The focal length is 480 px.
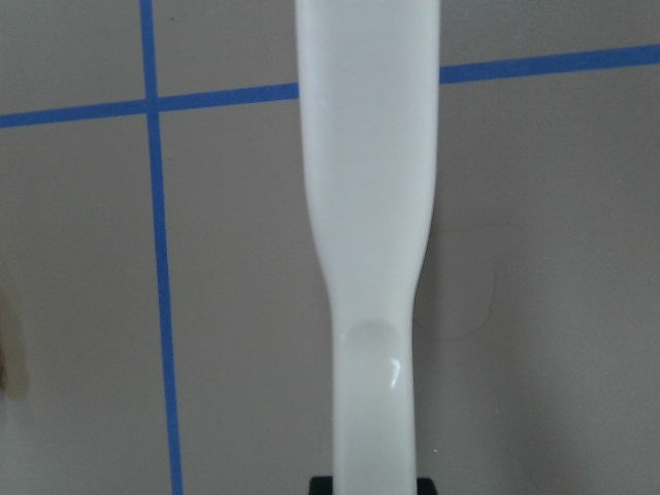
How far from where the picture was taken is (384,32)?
4.77 inches

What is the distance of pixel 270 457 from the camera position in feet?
1.13

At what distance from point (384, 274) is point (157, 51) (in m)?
0.29

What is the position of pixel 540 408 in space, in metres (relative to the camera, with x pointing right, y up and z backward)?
(0.127, -0.099, -0.290)

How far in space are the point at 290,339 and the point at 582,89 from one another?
0.24m

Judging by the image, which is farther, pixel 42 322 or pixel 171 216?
pixel 42 322

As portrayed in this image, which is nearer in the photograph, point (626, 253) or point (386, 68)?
point (386, 68)

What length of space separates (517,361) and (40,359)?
37.0 centimetres

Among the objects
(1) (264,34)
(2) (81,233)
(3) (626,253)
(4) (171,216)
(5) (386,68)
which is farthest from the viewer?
(2) (81,233)

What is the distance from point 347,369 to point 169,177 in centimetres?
25.8

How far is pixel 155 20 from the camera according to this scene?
333 millimetres

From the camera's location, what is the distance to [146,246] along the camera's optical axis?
1.164 ft

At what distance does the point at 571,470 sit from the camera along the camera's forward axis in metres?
0.29

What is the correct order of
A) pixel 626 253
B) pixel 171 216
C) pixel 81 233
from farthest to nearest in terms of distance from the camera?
pixel 81 233 → pixel 171 216 → pixel 626 253

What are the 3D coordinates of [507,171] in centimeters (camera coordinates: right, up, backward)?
(10.4, 4.4, -28.0)

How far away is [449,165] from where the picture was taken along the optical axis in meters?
0.29

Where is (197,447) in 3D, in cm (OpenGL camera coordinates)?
(-10.1, -15.3, -36.1)

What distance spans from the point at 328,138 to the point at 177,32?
10.18 inches

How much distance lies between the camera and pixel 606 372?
27.7cm

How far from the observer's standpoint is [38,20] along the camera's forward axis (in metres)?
0.36

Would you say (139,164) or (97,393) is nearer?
(139,164)

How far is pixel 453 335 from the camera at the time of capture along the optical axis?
29.9cm

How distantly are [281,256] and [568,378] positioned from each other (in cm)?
19.5
